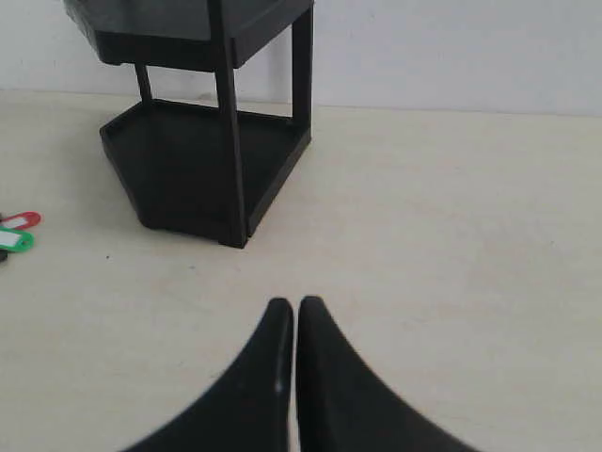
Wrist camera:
1. What distance separates point (518,217) from the camera? Tell me briefly.
Roughly 0.448 m from the viewpoint.
2. Find the distance between point (519,407) and the green tag at (16,235). Tell me briefly.
Best guess: 0.419 m.
3. Need to know the nearer one: point (98,80) or the green tag at (16,235). Tell me briefly.
The green tag at (16,235), I think.
4. Find the distance between point (193,227) and the camera. Tell me briefly.
Roughly 0.415 m.
5. What's the as-the-crow-flies distance from point (98,80) to point (193,227)? Tell me briefly.
Best guess: 0.412 m.
